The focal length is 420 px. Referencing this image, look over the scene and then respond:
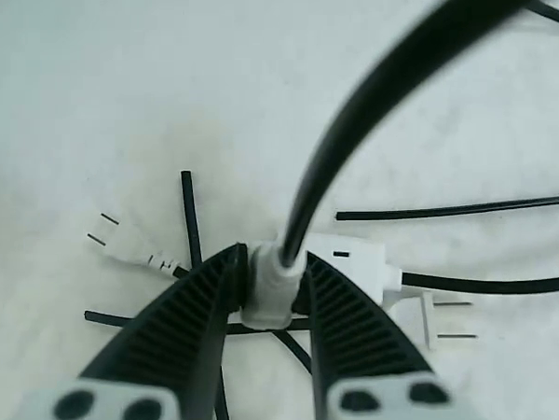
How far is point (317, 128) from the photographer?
22.5 cm

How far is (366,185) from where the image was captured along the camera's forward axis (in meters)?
0.209

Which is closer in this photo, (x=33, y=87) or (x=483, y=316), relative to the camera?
(x=483, y=316)

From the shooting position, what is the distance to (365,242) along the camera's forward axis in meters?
0.196

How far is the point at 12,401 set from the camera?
211 millimetres

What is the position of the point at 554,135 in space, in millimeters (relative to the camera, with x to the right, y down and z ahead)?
(130, -35, 197)

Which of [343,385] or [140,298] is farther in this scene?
[140,298]

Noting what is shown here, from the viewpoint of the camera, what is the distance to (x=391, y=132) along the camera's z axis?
0.706ft

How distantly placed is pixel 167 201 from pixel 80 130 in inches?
3.13

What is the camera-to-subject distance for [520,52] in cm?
21.4

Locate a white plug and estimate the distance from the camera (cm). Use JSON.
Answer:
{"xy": [267, 294], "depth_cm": 12.2}

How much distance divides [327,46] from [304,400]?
0.612 feet

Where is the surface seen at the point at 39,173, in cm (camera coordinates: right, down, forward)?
(-14.3, -2.2, 25.4)

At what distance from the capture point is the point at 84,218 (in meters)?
0.237

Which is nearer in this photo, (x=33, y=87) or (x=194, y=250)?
(x=194, y=250)

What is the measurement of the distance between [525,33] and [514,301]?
0.457 ft

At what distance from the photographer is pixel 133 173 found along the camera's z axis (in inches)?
9.45

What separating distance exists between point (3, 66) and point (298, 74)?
20.9 cm

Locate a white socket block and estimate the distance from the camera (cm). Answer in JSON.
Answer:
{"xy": [358, 266], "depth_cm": 19.0}
